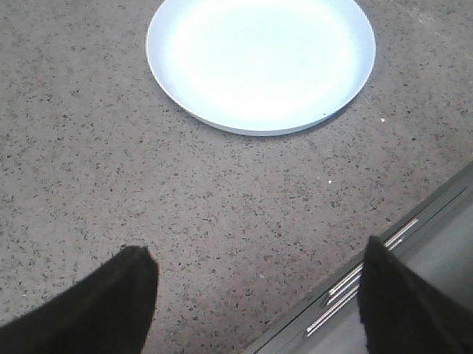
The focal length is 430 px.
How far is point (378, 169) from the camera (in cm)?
31.5
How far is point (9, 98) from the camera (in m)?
0.34
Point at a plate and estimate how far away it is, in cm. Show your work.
Position in the image: (259, 54)
Endpoints: (148, 62), (374, 62)
Size in pixels = 374 - 148 = 226 px
Actual size ≈ 17.8 cm
Distance = focal length · actual size / size in pixels = 430 · 17.8 / 226 = 33.9 cm
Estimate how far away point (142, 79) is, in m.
0.35
